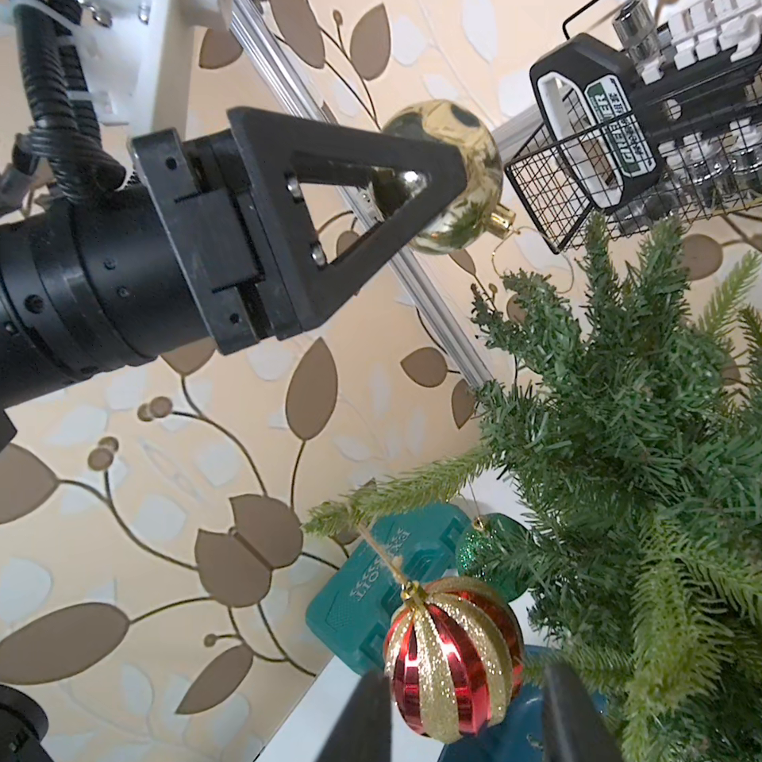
(1) Give the distance from the end effector fingertips to the glittery green bauble at 492,544.
Solution: Roughly 9 inches
